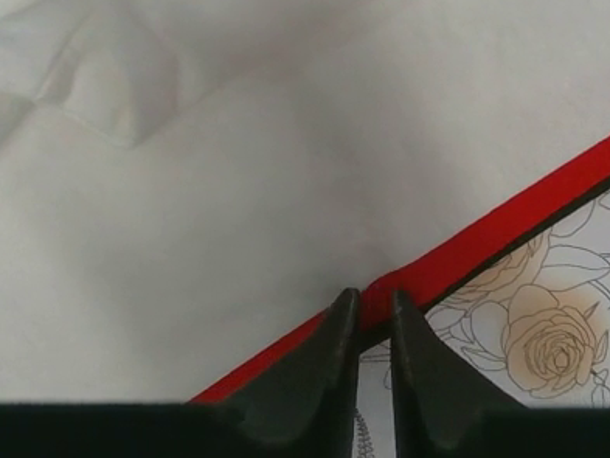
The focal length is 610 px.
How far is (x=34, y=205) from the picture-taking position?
14.5 cm

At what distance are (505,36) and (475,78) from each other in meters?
0.012

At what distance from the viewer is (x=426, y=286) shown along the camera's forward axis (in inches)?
5.97

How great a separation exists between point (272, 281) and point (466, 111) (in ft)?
0.204

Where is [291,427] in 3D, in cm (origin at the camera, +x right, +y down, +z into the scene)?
(-0.2, 2.3, 7.3)

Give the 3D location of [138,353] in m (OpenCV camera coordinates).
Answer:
(-0.040, 0.030, 0.154)

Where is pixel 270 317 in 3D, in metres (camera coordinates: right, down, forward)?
(-0.008, 0.022, 0.154)

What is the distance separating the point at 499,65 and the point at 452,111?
1.5cm

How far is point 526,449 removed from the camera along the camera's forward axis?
3.8 centimetres

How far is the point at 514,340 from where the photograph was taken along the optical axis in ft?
0.519

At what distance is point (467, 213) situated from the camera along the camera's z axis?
14.7cm

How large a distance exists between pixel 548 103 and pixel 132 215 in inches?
4.01

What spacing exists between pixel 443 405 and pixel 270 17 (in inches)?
3.61

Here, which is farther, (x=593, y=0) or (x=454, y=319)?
(x=454, y=319)

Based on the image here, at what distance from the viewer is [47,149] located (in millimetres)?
143

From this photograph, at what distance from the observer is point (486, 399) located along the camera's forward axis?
0.082 m

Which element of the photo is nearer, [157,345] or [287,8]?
[287,8]

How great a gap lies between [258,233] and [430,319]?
48 mm

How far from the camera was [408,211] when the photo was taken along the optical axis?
0.482ft

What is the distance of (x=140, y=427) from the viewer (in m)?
0.039

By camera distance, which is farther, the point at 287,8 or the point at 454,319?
the point at 454,319
